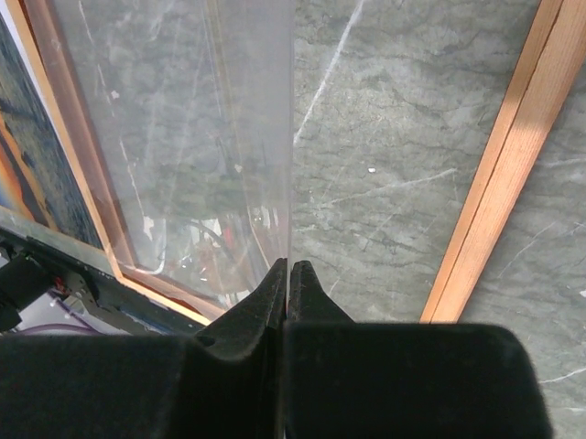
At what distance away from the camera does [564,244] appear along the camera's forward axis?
200 millimetres

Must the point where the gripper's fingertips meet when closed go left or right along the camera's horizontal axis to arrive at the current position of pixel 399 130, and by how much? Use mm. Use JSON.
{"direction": "right", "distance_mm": 56}

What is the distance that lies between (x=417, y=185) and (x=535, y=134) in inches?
2.56

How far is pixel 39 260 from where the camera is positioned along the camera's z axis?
560 mm

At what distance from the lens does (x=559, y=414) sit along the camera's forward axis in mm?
270

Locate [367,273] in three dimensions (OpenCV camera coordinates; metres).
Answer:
(0.053, 0.039, 0.281)

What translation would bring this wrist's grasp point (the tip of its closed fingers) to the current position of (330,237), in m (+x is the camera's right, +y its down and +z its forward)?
(0.026, -0.006, 0.128)

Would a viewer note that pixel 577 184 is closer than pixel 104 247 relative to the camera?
Yes

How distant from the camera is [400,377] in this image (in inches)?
1.21

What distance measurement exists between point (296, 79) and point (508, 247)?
5.94 inches

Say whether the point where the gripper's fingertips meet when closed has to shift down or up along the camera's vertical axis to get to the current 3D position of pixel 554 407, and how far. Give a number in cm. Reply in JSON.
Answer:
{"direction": "down", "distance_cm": 11.4}

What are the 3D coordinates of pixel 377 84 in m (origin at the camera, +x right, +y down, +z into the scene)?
(0.043, -0.069, 0.199)

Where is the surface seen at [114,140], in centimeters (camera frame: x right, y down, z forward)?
(-14.7, -6.5, 33.3)

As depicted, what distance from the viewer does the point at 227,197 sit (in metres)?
0.31

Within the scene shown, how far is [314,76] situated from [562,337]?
21.5cm

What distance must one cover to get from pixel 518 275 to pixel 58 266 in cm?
55.2

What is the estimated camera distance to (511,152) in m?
0.18

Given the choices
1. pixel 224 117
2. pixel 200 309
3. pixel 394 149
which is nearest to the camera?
pixel 394 149

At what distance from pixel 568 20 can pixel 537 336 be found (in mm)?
183

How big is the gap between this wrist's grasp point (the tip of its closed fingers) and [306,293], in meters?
0.04

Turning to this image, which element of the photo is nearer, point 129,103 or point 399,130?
point 399,130

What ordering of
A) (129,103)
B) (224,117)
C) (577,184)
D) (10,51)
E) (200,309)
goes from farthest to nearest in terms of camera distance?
(200,309) > (10,51) > (129,103) > (224,117) > (577,184)

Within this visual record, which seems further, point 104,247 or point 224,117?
point 104,247

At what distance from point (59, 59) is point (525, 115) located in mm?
321

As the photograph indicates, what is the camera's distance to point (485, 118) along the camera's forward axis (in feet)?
0.60

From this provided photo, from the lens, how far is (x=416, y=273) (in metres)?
0.26

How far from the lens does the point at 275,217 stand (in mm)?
293
